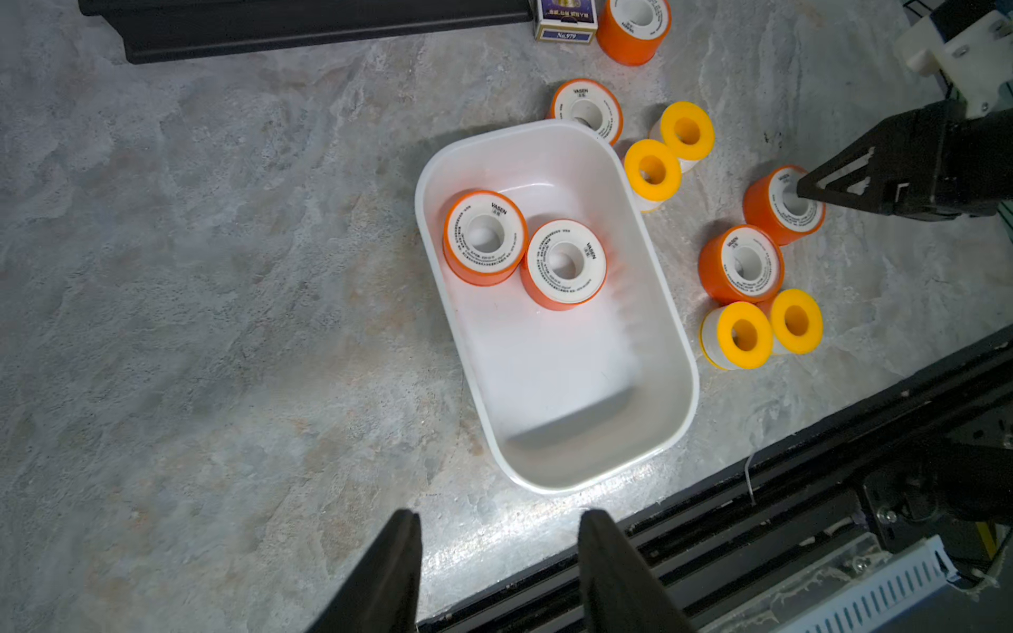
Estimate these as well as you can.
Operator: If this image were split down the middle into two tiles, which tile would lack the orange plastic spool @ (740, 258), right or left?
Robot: Left
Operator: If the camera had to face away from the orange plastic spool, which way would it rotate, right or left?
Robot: Left
